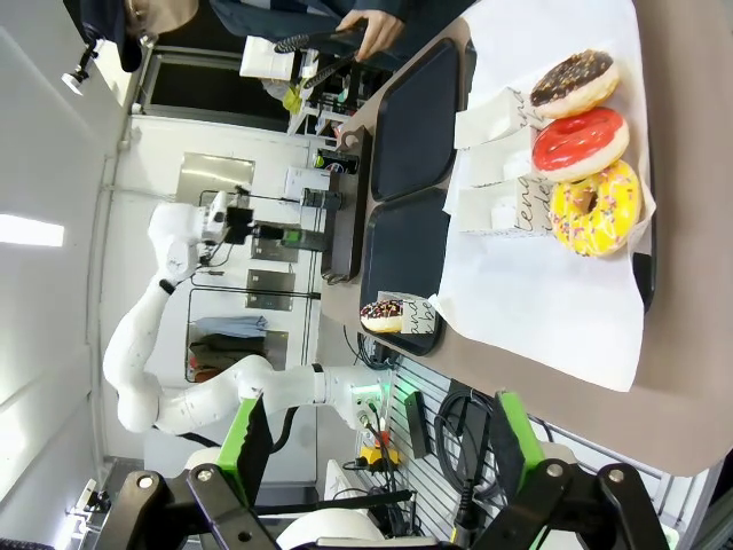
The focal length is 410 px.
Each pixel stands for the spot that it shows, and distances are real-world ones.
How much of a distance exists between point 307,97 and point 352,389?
9.905 ft

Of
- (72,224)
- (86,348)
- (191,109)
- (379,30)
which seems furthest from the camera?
(191,109)

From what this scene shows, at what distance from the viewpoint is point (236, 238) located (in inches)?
36.19

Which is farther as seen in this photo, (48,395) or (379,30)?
(48,395)

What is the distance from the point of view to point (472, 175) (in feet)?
1.520

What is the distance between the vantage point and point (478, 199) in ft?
1.487

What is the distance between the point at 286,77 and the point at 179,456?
3.888m

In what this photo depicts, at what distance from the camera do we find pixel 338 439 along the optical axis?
12.590ft

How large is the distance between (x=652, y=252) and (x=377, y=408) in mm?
933

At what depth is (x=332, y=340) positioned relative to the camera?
4318mm

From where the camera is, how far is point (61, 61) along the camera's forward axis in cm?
226.5

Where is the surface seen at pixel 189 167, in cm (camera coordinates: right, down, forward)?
(-194.2, -126.0, 413.1)

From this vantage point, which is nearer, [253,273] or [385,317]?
[385,317]

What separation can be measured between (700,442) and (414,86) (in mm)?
752

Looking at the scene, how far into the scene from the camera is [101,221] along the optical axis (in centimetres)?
364.4

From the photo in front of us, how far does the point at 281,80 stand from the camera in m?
3.416

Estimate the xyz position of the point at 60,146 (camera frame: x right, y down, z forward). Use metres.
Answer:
(-2.532, -1.129, 2.614)

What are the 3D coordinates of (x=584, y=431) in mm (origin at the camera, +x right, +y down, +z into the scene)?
(204, 139, 335)

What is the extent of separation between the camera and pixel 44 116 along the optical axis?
225.5 centimetres

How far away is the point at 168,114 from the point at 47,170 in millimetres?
1833

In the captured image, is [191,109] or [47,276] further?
[191,109]

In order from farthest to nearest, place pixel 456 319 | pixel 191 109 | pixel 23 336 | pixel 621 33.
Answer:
1. pixel 191 109
2. pixel 23 336
3. pixel 456 319
4. pixel 621 33

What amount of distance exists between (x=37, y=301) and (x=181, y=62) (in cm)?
307.1
